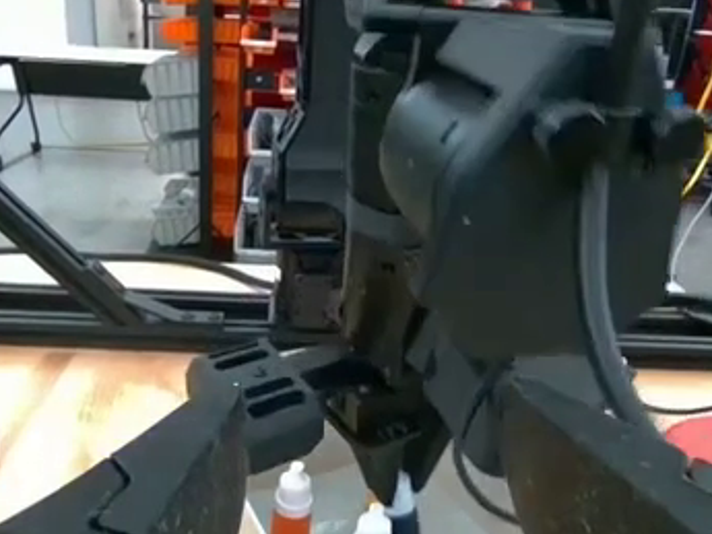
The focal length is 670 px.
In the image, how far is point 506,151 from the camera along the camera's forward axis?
5.85 inches

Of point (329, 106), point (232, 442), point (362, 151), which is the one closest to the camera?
point (232, 442)

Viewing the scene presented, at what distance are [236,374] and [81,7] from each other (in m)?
5.06

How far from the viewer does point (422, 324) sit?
24.7 cm

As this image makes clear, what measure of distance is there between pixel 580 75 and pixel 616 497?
0.10 m

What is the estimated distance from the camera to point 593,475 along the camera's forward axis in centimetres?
7.9

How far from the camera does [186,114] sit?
2.42 m

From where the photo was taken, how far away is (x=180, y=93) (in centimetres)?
238.3

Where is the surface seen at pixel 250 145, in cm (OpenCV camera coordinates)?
(-36.4, -41.5, 227.3)

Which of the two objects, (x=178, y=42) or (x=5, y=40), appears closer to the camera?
(x=178, y=42)

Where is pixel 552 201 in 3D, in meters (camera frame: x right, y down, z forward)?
(0.044, -0.015, 0.155)

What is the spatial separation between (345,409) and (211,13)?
7.177 ft

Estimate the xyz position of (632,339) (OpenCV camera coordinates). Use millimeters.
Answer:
(213, 57, 531)

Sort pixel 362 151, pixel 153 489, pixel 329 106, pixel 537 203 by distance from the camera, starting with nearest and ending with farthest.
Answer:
pixel 153 489, pixel 537 203, pixel 362 151, pixel 329 106

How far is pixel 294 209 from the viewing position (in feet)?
1.46

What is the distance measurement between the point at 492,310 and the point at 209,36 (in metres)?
2.27

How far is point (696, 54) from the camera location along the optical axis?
321.5 centimetres

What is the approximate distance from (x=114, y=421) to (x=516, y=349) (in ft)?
1.03

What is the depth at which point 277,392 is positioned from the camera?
0.24m

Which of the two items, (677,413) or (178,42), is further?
(178,42)

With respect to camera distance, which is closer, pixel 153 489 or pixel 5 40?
pixel 153 489

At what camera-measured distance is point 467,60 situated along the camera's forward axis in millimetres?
169

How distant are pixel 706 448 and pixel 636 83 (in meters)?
0.31
